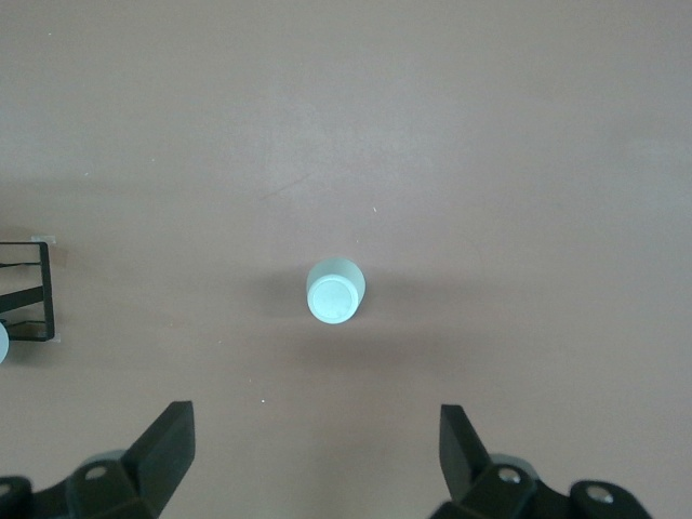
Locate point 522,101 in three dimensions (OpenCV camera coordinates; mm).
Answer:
(214, -197, 512)

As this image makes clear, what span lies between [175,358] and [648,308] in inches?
24.87

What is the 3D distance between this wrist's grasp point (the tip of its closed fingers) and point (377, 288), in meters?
0.39

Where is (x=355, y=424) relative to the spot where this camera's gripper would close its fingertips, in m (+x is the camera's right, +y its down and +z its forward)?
(0.020, 0.164, 0.409)

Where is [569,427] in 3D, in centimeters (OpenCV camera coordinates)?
(30.2, 22.8, 56.9)

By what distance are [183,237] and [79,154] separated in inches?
6.56

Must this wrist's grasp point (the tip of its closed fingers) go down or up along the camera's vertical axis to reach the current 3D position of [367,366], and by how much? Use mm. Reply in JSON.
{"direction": "down", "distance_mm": 81}

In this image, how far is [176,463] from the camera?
0.442ft

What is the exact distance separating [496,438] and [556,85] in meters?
0.47

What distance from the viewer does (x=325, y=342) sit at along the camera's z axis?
21.93 inches

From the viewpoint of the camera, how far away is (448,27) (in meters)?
0.50

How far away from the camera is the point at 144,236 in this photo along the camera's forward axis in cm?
54.1

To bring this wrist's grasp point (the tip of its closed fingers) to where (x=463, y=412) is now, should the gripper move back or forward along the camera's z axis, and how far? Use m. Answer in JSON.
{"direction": "back", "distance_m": 0.022}

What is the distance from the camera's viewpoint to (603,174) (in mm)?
523

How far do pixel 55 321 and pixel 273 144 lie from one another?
37.8 cm

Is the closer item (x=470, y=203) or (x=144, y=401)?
(x=470, y=203)

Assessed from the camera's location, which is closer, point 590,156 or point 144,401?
point 590,156

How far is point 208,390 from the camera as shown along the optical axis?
22.39 inches

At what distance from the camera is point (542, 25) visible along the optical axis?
0.50m

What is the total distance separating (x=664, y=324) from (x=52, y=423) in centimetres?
84.4

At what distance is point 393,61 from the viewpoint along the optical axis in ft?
1.67

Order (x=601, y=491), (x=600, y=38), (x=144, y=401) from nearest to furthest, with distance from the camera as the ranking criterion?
(x=601, y=491), (x=600, y=38), (x=144, y=401)

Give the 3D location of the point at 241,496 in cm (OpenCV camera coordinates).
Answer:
(-15.2, 33.5, 59.0)

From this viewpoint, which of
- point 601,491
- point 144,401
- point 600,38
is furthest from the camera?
point 144,401

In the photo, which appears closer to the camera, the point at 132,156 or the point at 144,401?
the point at 132,156

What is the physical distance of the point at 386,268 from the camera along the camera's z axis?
0.54 meters

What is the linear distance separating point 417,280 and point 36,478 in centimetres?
60.6
